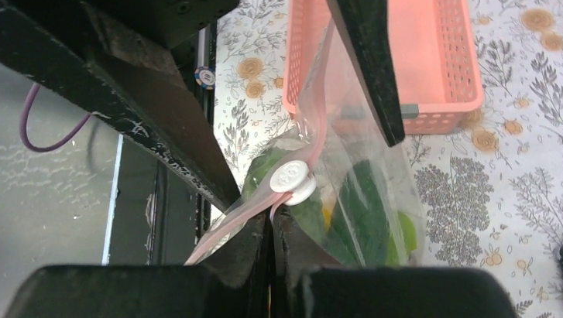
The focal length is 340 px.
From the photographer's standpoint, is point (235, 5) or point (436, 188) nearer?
point (235, 5)

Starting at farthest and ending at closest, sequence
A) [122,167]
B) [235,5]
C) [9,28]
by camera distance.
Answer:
[122,167]
[235,5]
[9,28]

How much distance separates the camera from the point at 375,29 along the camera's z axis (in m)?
0.09

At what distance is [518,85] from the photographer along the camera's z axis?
17.17 inches

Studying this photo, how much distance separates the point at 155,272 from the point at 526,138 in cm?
48.6

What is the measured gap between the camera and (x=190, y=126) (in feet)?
0.42

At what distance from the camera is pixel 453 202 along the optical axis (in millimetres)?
391

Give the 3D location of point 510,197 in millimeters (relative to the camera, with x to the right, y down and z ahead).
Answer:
(262, 44, 384)

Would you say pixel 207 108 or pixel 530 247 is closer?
pixel 530 247

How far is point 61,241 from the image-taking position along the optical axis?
0.44 metres

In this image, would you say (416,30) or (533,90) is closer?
(533,90)

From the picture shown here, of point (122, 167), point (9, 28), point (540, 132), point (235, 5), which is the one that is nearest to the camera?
point (9, 28)

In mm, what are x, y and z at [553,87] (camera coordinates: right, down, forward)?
(343, -91, 428)

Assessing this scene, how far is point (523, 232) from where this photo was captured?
0.37m

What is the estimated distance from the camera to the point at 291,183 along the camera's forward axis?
122 millimetres

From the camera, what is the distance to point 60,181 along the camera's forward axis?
48.2cm

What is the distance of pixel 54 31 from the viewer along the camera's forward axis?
8.4 centimetres

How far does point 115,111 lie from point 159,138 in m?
0.02

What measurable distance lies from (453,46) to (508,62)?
0.10 meters

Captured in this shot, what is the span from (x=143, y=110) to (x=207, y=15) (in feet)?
0.19

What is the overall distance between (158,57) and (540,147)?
447 millimetres

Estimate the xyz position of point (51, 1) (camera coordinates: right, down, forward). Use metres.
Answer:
(-0.061, -0.041, 0.087)

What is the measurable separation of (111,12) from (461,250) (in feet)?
1.29
